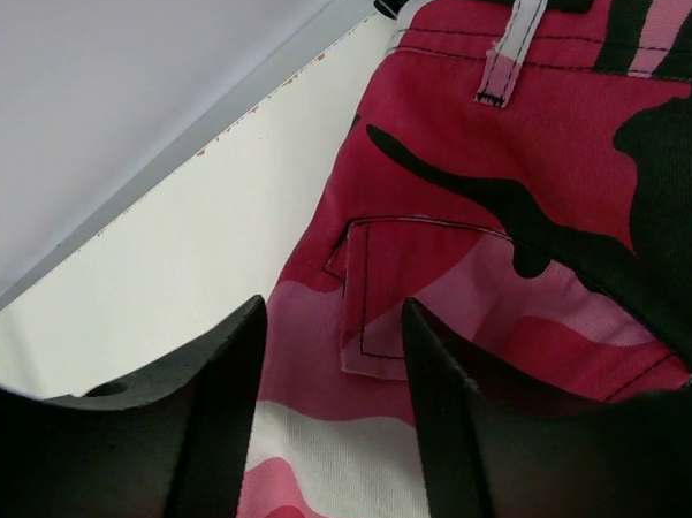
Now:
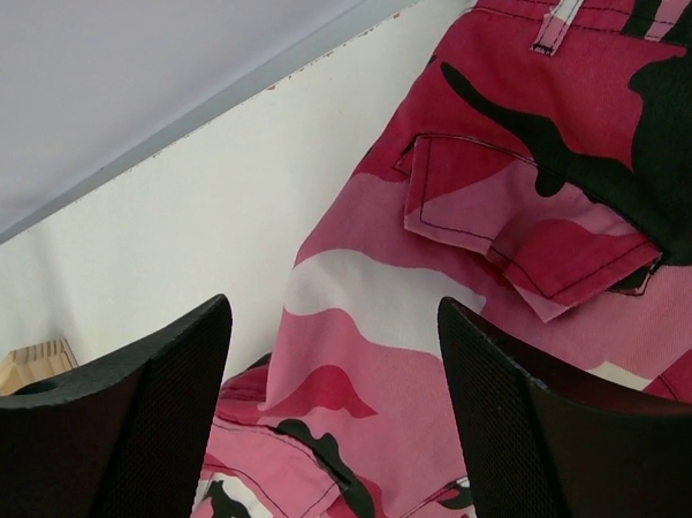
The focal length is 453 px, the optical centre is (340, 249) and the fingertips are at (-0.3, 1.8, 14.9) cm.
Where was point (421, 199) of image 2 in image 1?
[361, 321]
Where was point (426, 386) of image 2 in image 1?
out of view
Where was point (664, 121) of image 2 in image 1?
[671, 195]
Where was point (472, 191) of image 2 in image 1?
[428, 296]
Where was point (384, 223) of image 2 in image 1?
[314, 358]
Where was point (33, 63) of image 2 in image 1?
out of view
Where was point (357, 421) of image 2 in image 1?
out of view
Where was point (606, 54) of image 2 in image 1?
[576, 101]
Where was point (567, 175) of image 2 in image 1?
[552, 251]
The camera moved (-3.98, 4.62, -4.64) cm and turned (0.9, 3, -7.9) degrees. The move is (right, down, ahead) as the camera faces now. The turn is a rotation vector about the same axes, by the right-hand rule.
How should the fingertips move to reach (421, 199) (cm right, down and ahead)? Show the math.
In image 1: (361, 321)
Lens distortion: small
Without the rotation = (361, 321) rotated by (-0.9, -3, 7.9) degrees = (327, 329)
Parallax in y = 329 − 199 = 130 px
Pixels from centre = 329 − 249 = 80 px
Depth = (focal length × move down − pixels from centre × move ahead) / parallax = (453 × 4.62 − 80 × (-4.64)) / 130 = (2092.86 − (-371.2)) / 130 = 2464.06 / 130 = 19.0 cm
Right of the camera = (x − centre x) × depth / focal length = (421 − 340) × 19.0 / 453 = 3.4 cm
Down from the camera = (y − centre y) × depth / focal length = (199 − 249) × 19.0 / 453 = -2.1 cm
From the fingertips = (right, down, depth) − fingertips = (3.4, -2.1, 19.0) − (-0.3, 1.8, 14.9) = (3.7, -3.9, 4.1) cm
Would closing now pinch that exact spot? no
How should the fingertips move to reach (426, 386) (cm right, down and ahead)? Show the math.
In image 1: out of view, so can't triangulate
Depth by eye ≈ 18.8 cm
Right of the camera = (x − centre x) × depth / focal length = (426 − 340) × 18.8 / 453 = 3.6 cm
Down from the camera = (y − centre y) × depth / focal length = (386 − 249) × 18.8 / 453 = 5.7 cm
From the fingertips = (right, down, depth) − fingertips = (3.6, 5.7, 18.8) − (-0.3, 1.8, 14.9) = (3.9, 3.9, 3.9) cm
Would closing now pinch that exact spot? no
